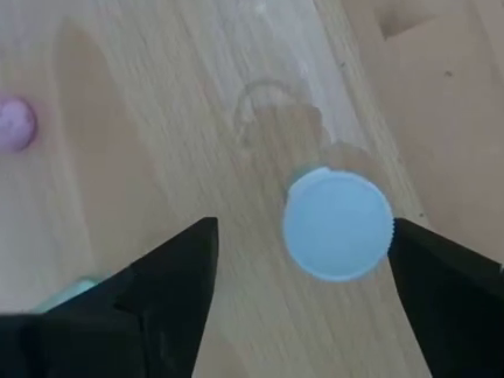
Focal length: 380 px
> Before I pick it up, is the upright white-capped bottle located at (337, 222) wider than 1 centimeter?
yes
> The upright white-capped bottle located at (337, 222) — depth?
8.8 centimeters or so.
